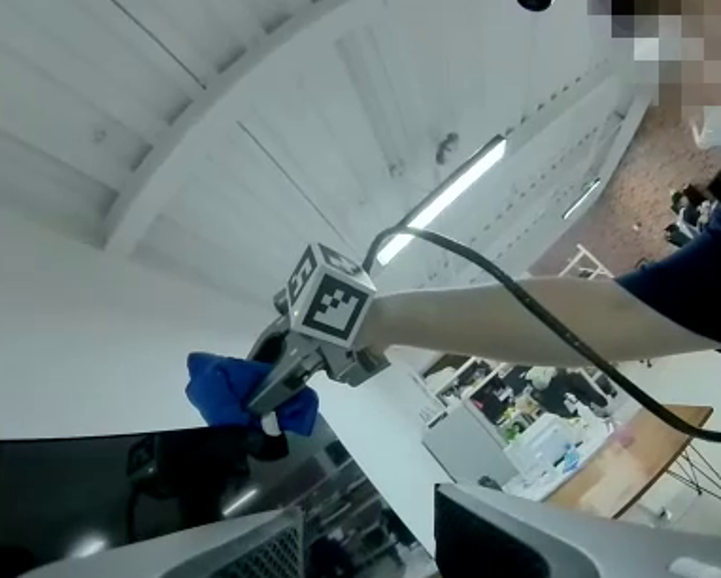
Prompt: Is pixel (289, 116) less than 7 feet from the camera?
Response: yep

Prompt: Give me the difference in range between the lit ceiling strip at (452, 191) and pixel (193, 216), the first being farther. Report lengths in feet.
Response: Around 1.6 feet deeper.

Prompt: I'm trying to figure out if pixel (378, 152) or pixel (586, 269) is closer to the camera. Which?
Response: Pixel (378, 152) sits closer.

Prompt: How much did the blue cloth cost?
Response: The photo can't tell me what the cloth cost.

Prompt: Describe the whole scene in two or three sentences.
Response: A person's arm reaches across the view, working a gripper with a marker cube on it that holds a blue cloth against the edge of a dark, glossy screen-like panel. Behind it are a white ceiling with lit strips, a wooden-topped table and cluttered shelves. The view is tilted, and gray gripper parts show along the bottom edge.

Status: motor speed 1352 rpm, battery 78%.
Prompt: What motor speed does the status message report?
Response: 1352 rpm

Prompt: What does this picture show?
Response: It shows an arm with a hand-held gripper pressing a blue cloth to a shiny dark panel in a white-ceilinged room.

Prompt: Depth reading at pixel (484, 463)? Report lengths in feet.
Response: Roughly 6.1 feet.

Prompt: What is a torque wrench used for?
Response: It tightens a bolt or nut to a set torque.

